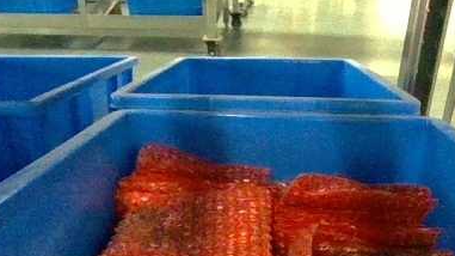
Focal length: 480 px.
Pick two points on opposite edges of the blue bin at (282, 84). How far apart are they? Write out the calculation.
Actual span ~ 34.6 cm
Opposite edges: (134, 83), (394, 86)
Span in pixels = sqrt((394 - 134)**2 + (86 - 83)**2) = 260 px
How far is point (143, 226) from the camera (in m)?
0.42
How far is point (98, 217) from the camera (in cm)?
42.5
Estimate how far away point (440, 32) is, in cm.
74.3
